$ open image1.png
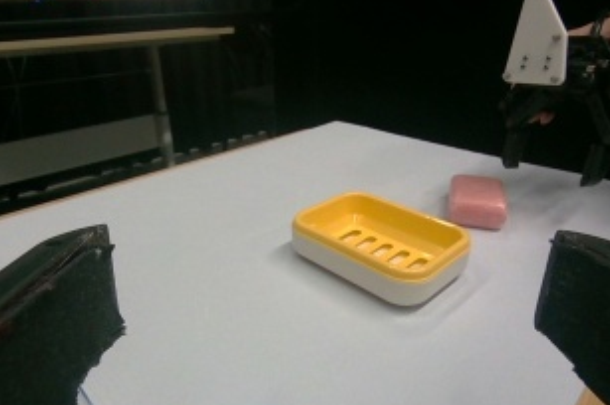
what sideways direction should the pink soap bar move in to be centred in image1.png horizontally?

Left

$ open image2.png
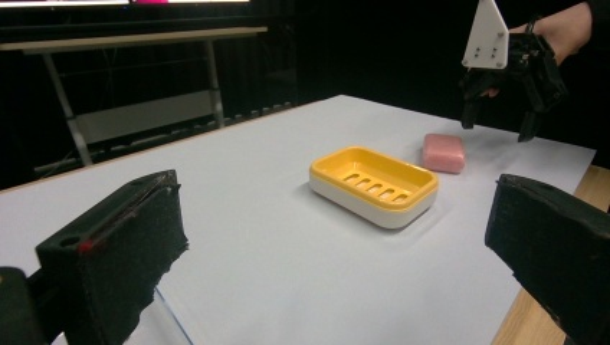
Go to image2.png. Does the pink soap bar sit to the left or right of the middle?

Right

